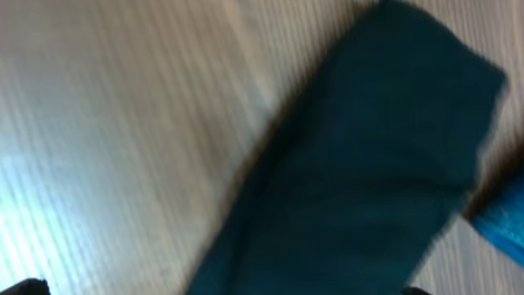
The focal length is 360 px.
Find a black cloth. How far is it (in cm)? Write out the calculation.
Location: (359, 180)
Endpoints: (258, 159), (426, 247)
Span in the image = √((426 - 258)² + (247 - 159)²) = 190 px
Real span ≈ 9.3 cm
Distance = focal length · real span / span in the image = 360 · 9.3 / 190 = 17.6 cm
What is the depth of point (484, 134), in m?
0.165
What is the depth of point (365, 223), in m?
0.168
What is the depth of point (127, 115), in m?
0.178
